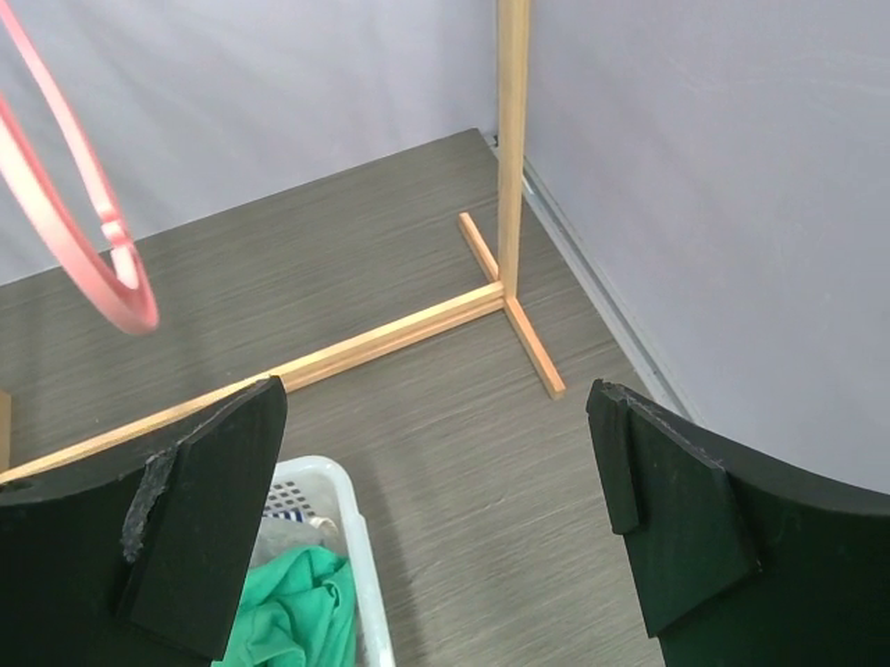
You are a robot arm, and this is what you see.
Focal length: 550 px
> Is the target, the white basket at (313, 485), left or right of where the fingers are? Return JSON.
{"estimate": "left"}
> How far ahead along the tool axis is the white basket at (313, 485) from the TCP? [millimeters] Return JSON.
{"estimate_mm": 113}
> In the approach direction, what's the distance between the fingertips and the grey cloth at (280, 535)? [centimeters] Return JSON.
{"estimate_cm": 7.1}
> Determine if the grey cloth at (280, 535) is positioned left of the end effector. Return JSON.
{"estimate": true}
